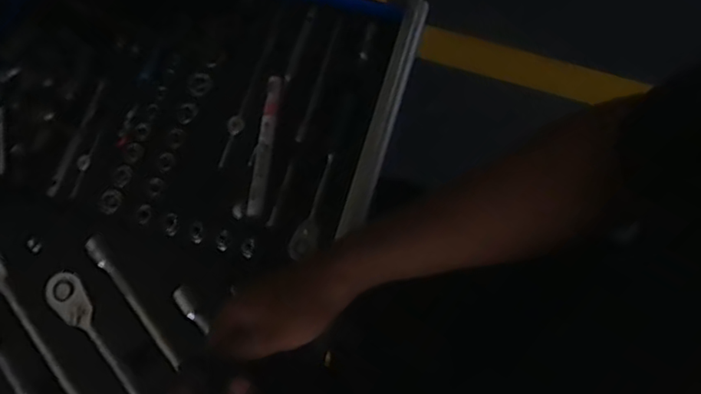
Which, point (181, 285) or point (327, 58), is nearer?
point (181, 285)

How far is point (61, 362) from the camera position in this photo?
539 millimetres

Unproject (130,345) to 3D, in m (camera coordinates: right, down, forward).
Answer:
(-0.195, 0.131, 0.546)

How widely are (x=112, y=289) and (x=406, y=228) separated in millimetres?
276

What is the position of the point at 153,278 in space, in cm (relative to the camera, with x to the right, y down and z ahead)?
(-17.8, 7.4, 55.8)

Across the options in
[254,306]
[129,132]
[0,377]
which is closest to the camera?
[254,306]

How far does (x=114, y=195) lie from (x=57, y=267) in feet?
0.269

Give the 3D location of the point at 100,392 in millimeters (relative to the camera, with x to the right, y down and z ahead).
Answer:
(-216, 170, 534)

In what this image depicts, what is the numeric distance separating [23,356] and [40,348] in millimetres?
15

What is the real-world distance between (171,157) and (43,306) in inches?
6.86

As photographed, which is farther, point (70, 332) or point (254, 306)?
point (70, 332)

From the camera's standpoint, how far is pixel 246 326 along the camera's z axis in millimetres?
457

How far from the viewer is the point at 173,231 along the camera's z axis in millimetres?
566

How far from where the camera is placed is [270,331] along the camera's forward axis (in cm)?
45.3

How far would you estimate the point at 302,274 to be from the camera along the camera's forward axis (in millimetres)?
485

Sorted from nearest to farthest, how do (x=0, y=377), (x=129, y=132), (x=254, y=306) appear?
(x=254, y=306) → (x=0, y=377) → (x=129, y=132)

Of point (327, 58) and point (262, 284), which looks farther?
point (327, 58)

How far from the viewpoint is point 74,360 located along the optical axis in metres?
0.540

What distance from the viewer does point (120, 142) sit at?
594mm

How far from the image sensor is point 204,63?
61.2cm

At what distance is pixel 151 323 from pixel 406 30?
14.50 inches

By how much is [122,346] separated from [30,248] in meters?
0.127

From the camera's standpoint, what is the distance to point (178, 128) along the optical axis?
59.2 centimetres
